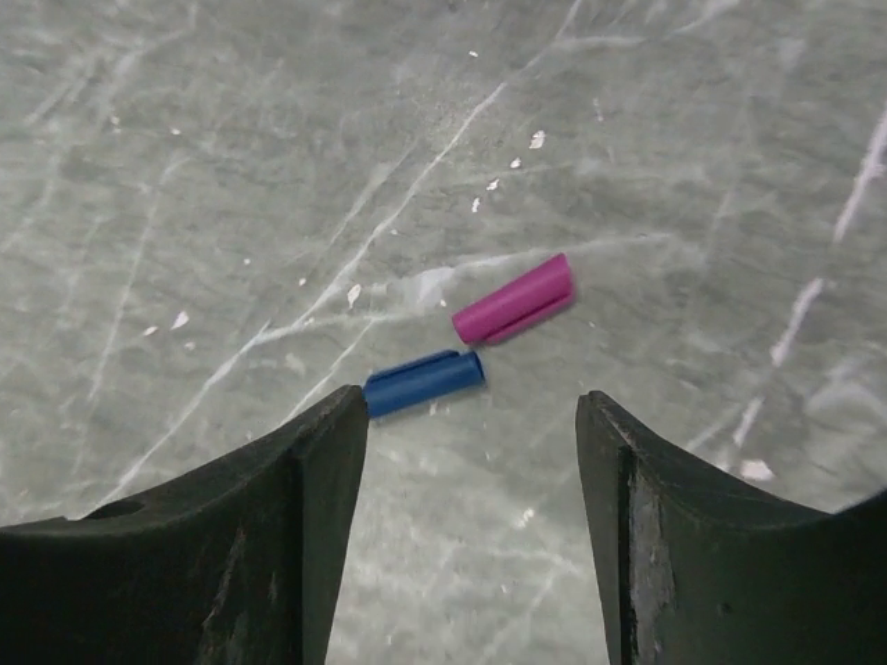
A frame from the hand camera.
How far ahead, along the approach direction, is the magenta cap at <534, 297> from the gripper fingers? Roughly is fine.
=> Approx. 2 inches
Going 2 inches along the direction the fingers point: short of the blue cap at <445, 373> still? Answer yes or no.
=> No
